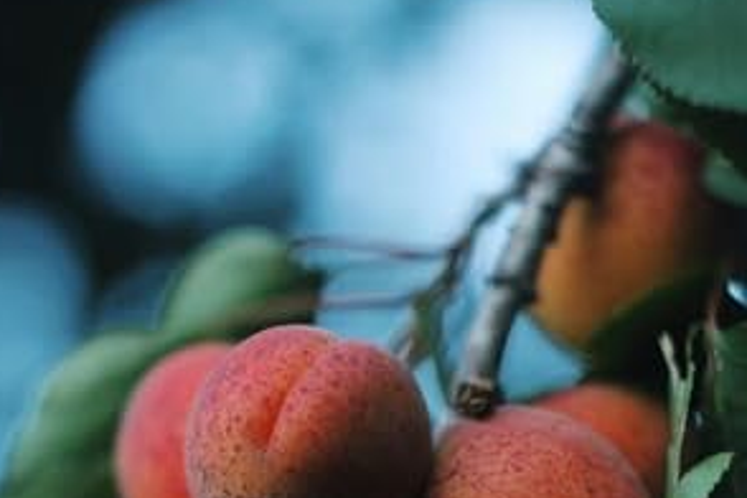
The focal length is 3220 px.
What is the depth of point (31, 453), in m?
0.653
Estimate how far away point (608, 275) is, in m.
0.641
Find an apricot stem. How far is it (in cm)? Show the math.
Pixel: (537, 232)
Endpoints: (458, 410), (616, 52)
Size in the image = √((616 - 458)² + (410 - 52)²) = 391 px
Physical size ≈ 7.7 cm
Depth = focal length · physical size / size in the image = 3220 · 7.7 / 391 = 63.4 cm
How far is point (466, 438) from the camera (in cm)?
54.7
